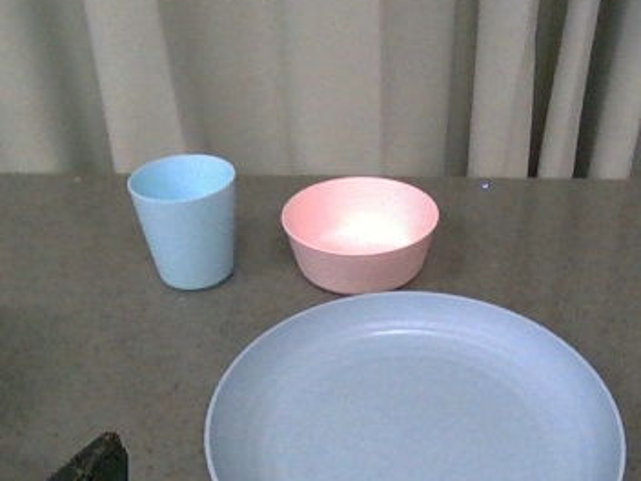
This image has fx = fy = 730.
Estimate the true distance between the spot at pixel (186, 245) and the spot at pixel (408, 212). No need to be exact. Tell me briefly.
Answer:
Just about 18 cm.
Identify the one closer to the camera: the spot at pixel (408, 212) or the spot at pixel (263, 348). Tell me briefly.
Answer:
The spot at pixel (263, 348), by the look of it.
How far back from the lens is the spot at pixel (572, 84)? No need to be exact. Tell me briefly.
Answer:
65 cm or so.
